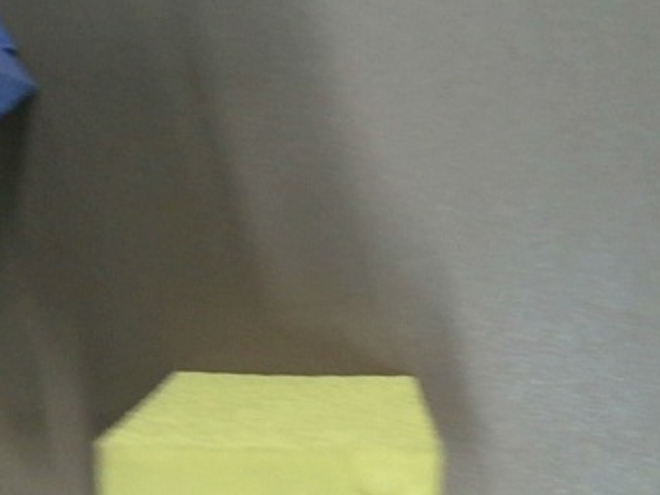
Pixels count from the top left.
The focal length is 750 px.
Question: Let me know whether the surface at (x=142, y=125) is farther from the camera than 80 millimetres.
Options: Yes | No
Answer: Yes

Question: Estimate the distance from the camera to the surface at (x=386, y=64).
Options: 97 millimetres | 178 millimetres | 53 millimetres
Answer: 178 millimetres

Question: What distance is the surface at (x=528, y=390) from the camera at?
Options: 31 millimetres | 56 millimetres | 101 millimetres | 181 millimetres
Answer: 181 millimetres

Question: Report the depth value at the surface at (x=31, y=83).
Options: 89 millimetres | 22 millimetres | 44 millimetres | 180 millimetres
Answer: 180 millimetres

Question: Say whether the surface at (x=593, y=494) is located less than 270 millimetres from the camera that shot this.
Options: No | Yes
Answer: Yes

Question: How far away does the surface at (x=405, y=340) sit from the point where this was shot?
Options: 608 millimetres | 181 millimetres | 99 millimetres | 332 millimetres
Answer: 181 millimetres

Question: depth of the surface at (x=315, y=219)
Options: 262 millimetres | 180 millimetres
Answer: 180 millimetres

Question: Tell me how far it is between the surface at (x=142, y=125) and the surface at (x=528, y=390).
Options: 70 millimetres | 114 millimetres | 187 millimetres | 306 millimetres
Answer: 114 millimetres

